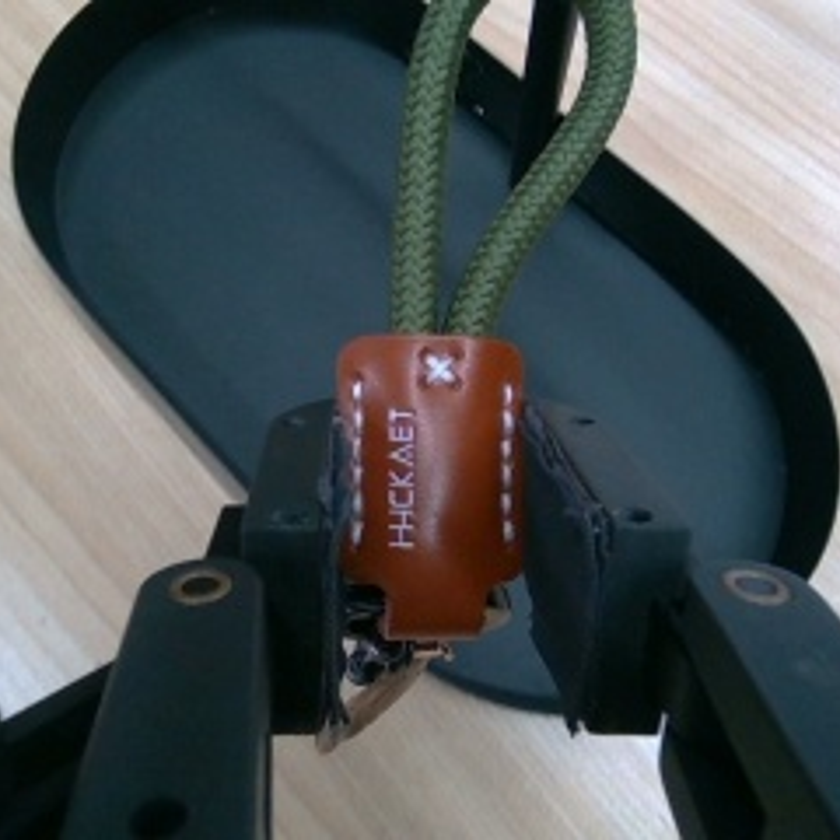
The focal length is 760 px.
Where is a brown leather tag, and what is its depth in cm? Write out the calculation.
Location: (425, 386)
Edges: (430, 337), (430, 638)
Size in pixels = 638 - 337 = 301 px
Physical size ≈ 3.5 cm
Depth = focal length * physical size / size in pixels = 760 * 3.5 / 301 = 8.8 cm
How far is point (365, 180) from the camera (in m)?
0.274
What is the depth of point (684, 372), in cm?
24.6
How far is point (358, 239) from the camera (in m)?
0.269
